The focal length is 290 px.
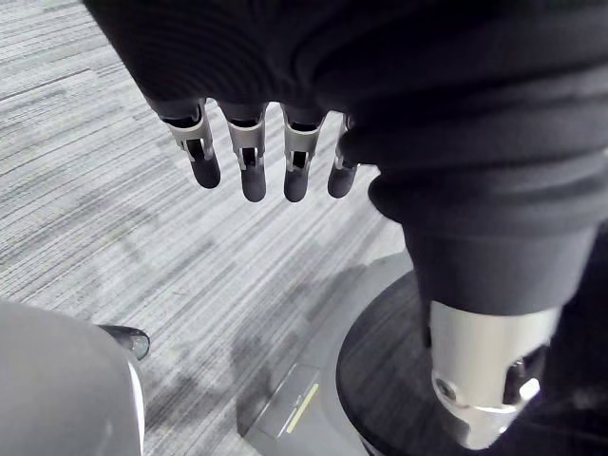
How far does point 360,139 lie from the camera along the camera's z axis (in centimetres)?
6.2

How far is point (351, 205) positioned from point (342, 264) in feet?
0.628

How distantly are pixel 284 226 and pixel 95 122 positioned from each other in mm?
459

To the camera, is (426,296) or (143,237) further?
(143,237)

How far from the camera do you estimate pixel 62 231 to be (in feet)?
1.710

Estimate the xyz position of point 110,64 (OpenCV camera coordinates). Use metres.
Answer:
(-0.453, -0.392, 0.645)

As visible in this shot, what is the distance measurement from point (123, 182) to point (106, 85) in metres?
0.232

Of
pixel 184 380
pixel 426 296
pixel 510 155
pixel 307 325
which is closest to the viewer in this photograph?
pixel 510 155

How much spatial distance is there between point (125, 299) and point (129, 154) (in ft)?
1.003

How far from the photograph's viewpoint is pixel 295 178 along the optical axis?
169mm

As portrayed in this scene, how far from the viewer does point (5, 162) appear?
0.508 meters

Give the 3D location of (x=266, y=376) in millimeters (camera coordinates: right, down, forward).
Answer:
(-98, 302, 624)

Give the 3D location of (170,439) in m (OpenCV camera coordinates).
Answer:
(-0.254, 0.364, 0.518)

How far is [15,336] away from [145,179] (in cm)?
51.0

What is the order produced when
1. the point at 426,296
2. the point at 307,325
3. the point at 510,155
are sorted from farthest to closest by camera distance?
the point at 307,325
the point at 426,296
the point at 510,155

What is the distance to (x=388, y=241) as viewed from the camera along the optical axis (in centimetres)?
90.4

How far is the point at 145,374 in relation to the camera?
526mm

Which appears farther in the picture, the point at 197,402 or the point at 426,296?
the point at 197,402

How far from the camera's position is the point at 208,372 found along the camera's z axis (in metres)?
0.574

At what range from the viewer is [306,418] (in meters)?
0.544

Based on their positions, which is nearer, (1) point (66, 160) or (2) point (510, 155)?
(2) point (510, 155)

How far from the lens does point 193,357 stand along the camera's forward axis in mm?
569

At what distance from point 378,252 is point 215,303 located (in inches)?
19.52
